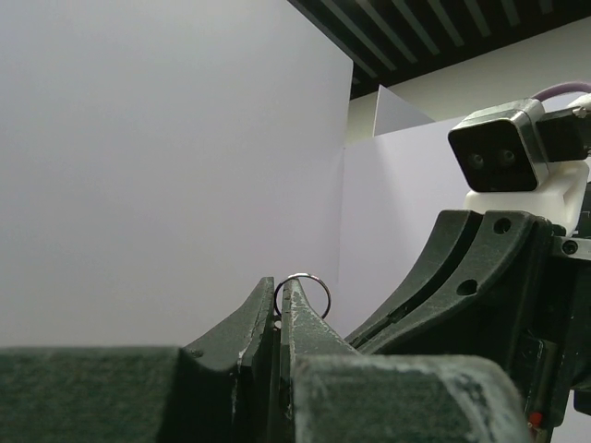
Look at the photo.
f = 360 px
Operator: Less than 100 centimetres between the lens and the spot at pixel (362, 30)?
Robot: no
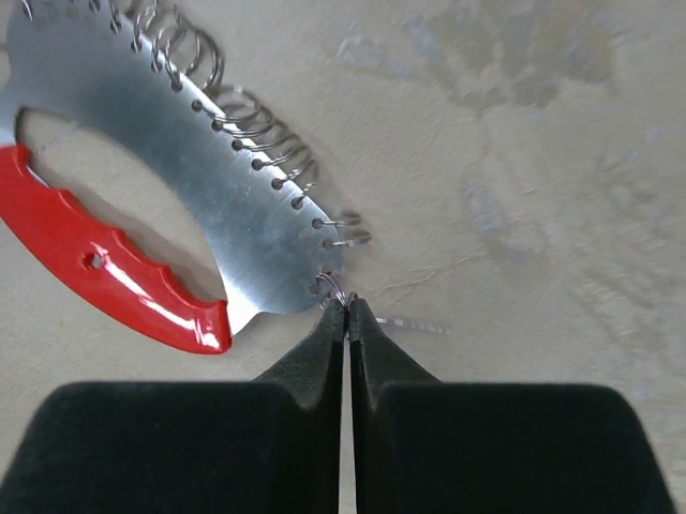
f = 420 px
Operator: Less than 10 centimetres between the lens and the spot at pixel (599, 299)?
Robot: no
